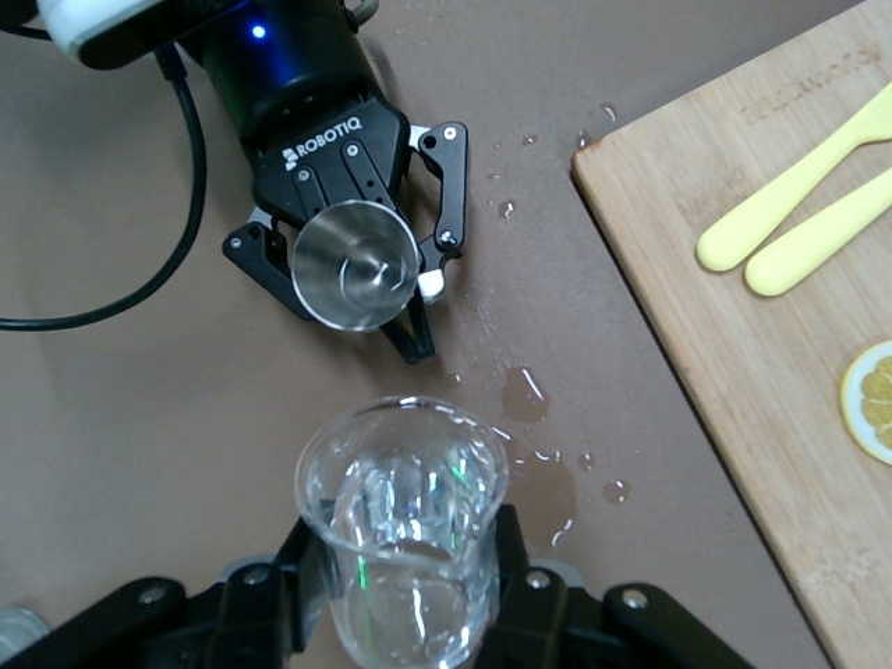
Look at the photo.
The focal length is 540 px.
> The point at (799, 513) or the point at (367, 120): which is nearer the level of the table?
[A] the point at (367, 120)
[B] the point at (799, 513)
B
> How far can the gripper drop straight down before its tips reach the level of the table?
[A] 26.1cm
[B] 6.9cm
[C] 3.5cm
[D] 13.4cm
D
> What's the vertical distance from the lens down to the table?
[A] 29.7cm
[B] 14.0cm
A
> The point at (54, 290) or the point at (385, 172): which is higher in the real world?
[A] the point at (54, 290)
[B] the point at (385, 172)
B
